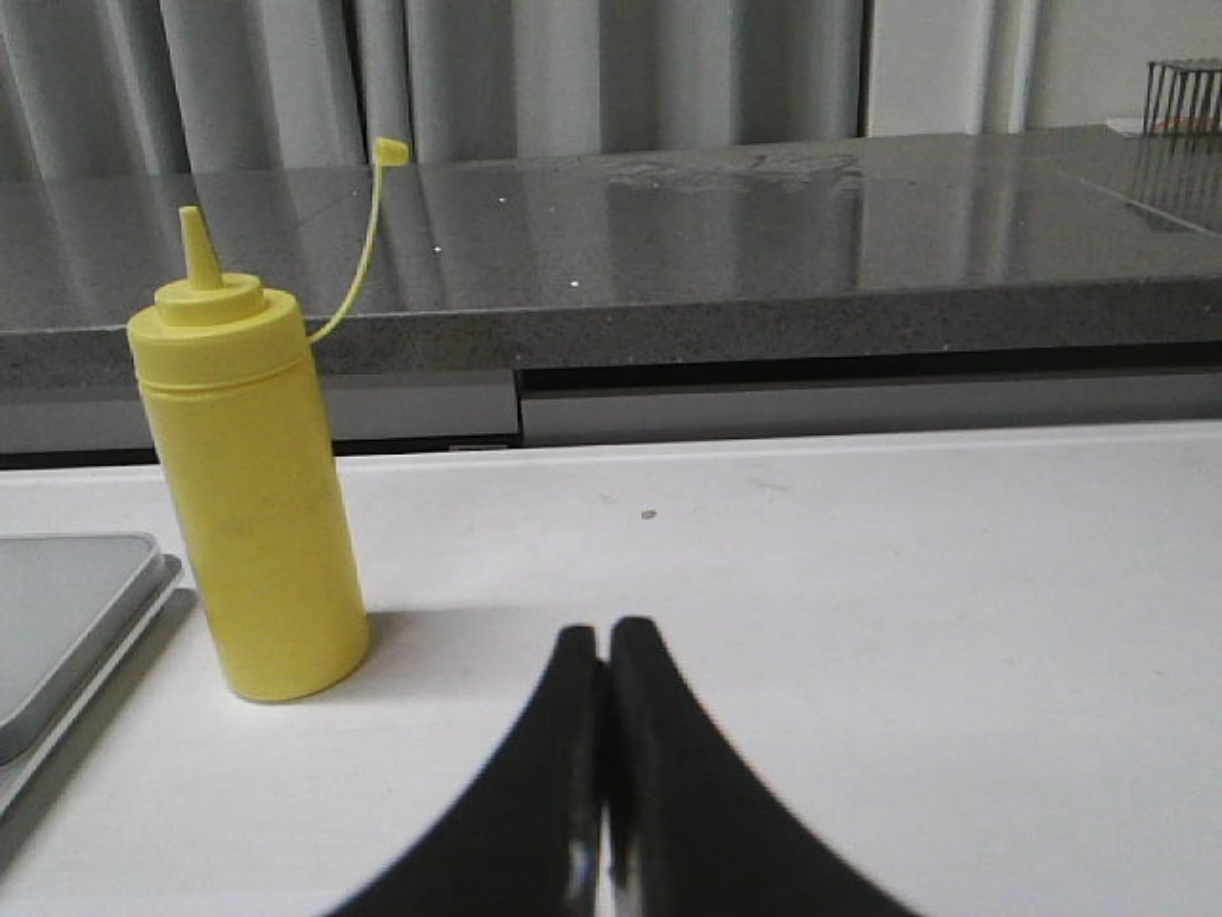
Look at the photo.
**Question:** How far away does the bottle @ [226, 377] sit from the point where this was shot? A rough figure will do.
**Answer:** Close to 33 cm.

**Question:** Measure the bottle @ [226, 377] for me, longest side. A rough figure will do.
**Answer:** Roughly 20 cm at its longest.

